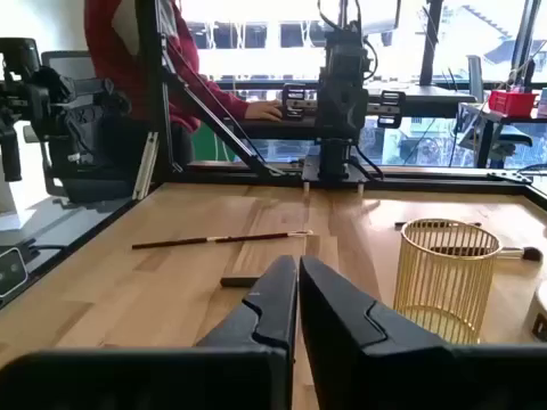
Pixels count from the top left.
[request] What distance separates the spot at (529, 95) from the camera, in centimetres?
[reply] 219.5 centimetres
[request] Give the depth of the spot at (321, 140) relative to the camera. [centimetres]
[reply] 74.1 centimetres
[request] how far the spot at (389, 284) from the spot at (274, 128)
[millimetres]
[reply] 444 millimetres
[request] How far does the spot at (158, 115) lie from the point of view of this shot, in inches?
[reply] 29.2 inches
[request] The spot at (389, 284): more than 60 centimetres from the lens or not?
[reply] no
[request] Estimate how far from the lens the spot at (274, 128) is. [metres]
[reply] 0.777 metres
